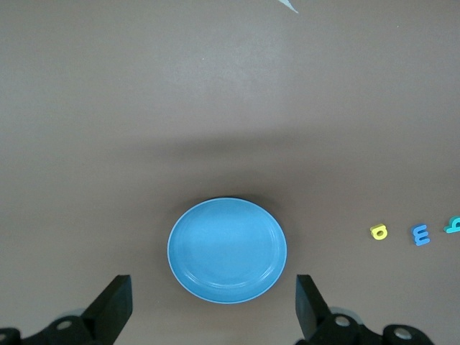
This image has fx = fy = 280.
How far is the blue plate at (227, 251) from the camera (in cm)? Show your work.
True size ≈ 19.7 cm
Edges: (167, 250), (286, 250)
Size in pixels = 286 - 167 = 119 px
Depth = focal length · true size / size in pixels = 280 · 19.7 / 119 = 46.4 cm
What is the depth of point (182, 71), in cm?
41.2
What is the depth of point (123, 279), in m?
0.14
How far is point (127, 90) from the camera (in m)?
0.42
